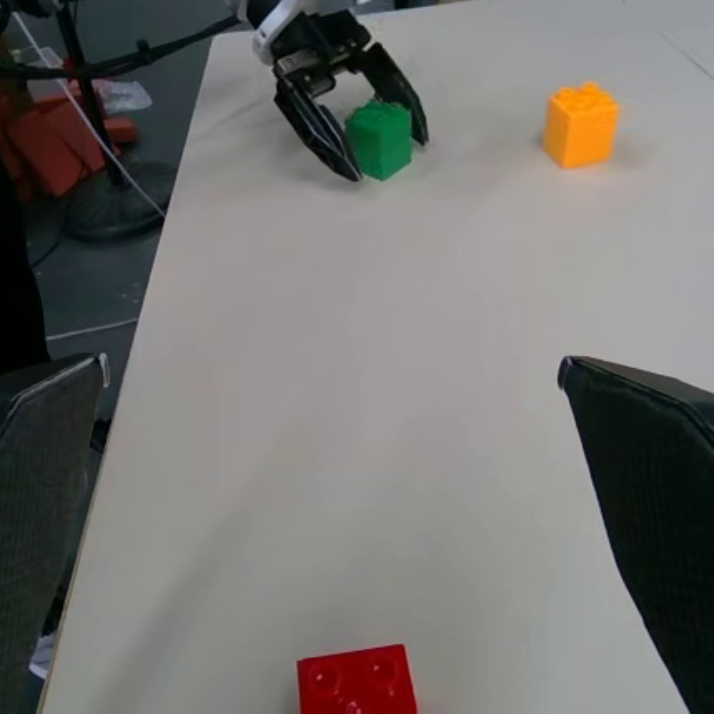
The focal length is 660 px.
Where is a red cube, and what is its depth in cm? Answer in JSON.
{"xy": [358, 684], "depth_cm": 18.1}
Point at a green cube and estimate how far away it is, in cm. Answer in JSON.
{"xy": [378, 138], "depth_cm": 40.7}
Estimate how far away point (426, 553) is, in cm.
23.3
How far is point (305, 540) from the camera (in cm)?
24.6
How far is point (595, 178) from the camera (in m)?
0.400
